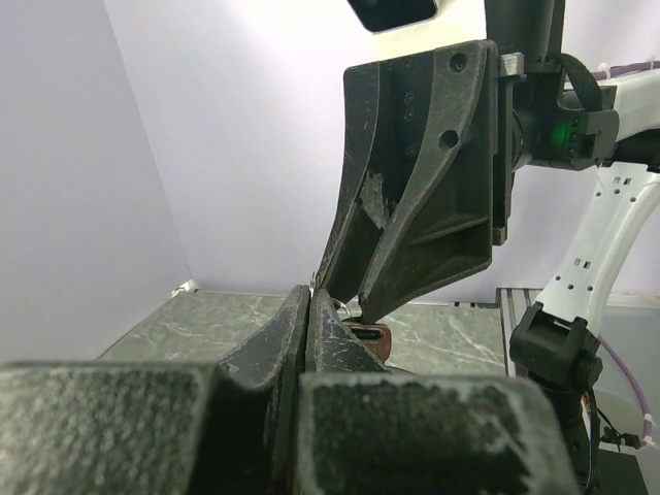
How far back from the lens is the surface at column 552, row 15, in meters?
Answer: The depth is 0.231 meters.
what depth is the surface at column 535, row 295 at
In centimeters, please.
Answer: It's 74.0 centimeters away.
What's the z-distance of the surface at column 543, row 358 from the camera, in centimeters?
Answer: Depth: 43.5 centimeters.
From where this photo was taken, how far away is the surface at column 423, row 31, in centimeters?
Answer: Somewhere near 19.9 centimeters.
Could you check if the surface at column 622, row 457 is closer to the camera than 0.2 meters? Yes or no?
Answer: no
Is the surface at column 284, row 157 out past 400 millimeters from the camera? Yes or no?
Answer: yes
